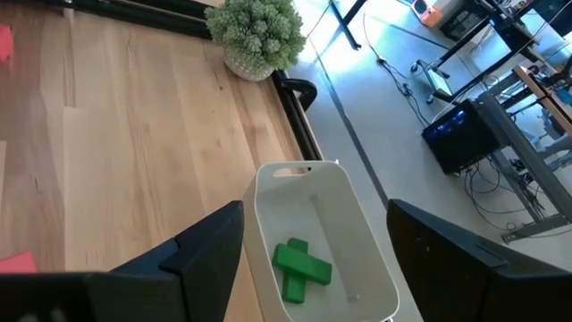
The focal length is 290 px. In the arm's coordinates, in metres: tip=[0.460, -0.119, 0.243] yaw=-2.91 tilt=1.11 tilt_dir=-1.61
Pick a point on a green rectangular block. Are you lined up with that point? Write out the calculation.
Green rectangular block: pixel (290, 259)
Where the gripper would land if lowered vertically: (178, 321)
Offset right in the picture ≈ 0.115 m
Offset up in the picture ≈ 0.077 m
Picture right, in the arm's axes = (cos(yaw), sin(yaw)) = (cos(-2.91), sin(-2.91)) = (-0.973, -0.230)
Picture up, in the arm's axes = (-sin(yaw), cos(yaw)) = (0.230, -0.973)
Move = offset right · picture right + offset up · picture up = 0.115 · (-0.973, -0.230) + 0.077 · (0.230, -0.973) = (-0.094, -0.101) m
New position = tip + move = (0.460, -0.119) + (-0.094, -0.101) = (0.366, -0.220) m
Distance to move = √((-0.094)² + (-0.101)²) = 0.138 m
Lined up (within 0.02 m)? 0.138 ≥ 0.02, so no
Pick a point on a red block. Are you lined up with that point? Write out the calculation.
Red block: pixel (6, 39)
Where the gripper would land if lowered vertically: (178, 321)
Offset right in the picture ≈ -0.253 m
Offset up in the picture ≈ 0.247 m
Picture right, in the arm's axes = (cos(yaw), sin(yaw)) = (cos(-2.91), sin(-2.91)) = (-0.973, -0.230)
Picture up, in the arm's axes = (-sin(yaw), cos(yaw)) = (0.230, -0.973)
Move = offset right · picture right + offset up · picture up = -0.253 · (-0.973, -0.230) + 0.247 · (0.230, -0.973) = (0.303, -0.182) m
New position = tip + move = (0.460, -0.119) + (0.303, -0.182) = (0.763, -0.301) m
Distance to move = √(0.303² + (-0.182)²) = 0.353 m
Lined up (within 0.02 m)? 0.353 ≥ 0.02, so no
